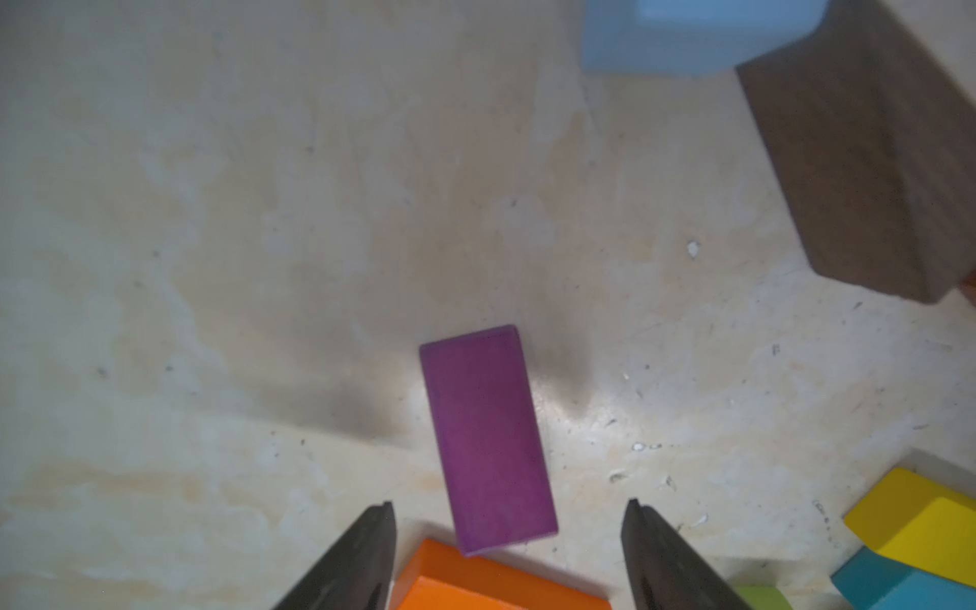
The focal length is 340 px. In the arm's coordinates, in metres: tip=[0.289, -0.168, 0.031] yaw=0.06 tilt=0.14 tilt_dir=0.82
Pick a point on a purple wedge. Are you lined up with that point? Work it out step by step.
Purple wedge: pixel (488, 438)
Going straight down, the gripper lands at: (500, 517)
Offset right in the picture ≈ -0.003 m
Offset up in the picture ≈ 0.019 m
Picture right, in the arm's axes = (cos(yaw), sin(yaw)) = (cos(0.06), sin(0.06)) = (0.998, 0.060)
Picture up, in the arm's axes = (-sin(yaw), cos(yaw)) = (-0.060, 0.998)
Move = offset right · picture right + offset up · picture up = -0.003 · (0.998, 0.060) + 0.019 · (-0.060, 0.998) = (-0.004, 0.019) m
Target = tip + move = (0.289, -0.168) + (-0.004, 0.019) = (0.285, -0.149) m
Length of the move = √((-0.004)² + 0.019²) = 0.019 m
Lined up (within 0.02 m)? 0.019 < 0.02, so yes
